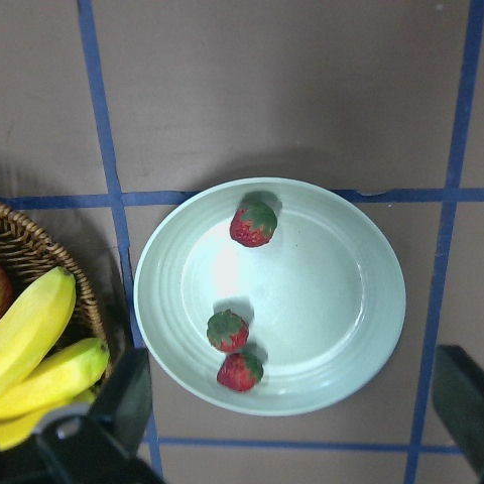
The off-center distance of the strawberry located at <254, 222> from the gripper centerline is 1.7 cm to the left.
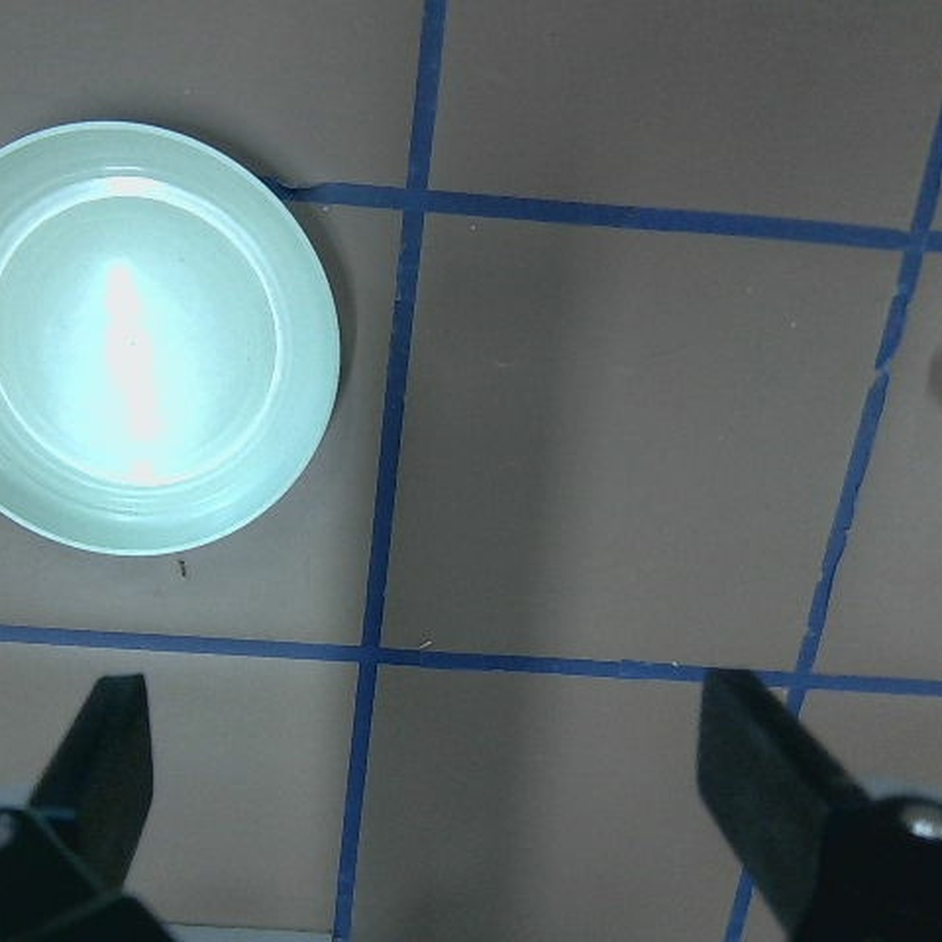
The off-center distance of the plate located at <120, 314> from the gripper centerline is 12.8 cm to the left.
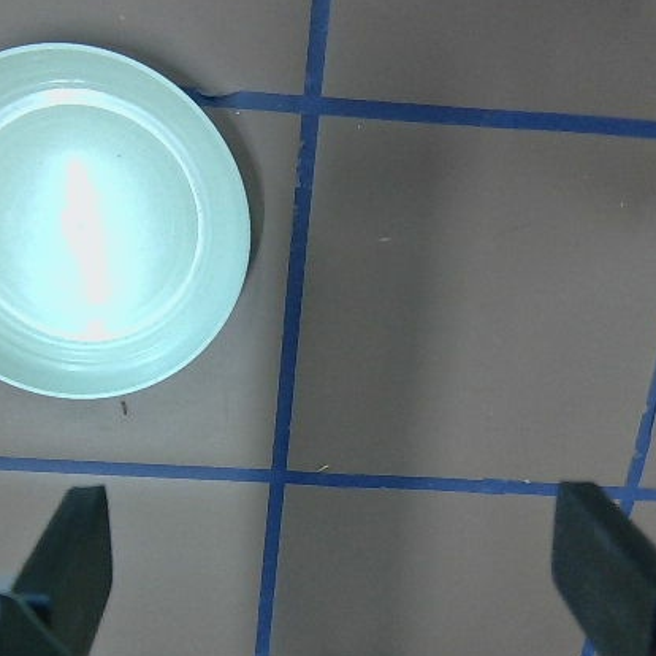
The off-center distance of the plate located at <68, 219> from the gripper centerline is 13.7 cm to the left.
